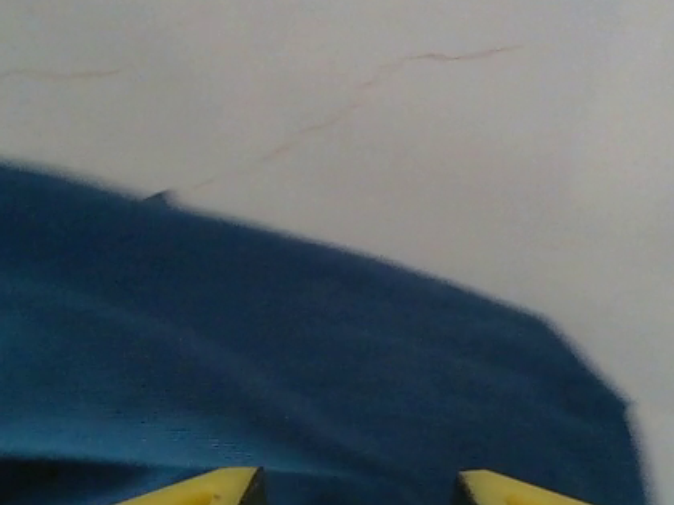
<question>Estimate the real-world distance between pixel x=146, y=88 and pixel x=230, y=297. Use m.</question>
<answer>0.154 metres.</answer>
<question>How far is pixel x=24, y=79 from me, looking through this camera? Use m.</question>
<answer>0.388 metres.</answer>
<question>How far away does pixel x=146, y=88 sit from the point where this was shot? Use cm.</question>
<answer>37.0 centimetres.</answer>
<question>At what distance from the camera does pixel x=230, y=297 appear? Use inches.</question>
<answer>11.4 inches.</answer>
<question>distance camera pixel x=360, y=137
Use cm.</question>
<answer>33.4 centimetres.</answer>
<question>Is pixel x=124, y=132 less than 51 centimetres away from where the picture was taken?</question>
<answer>Yes.</answer>
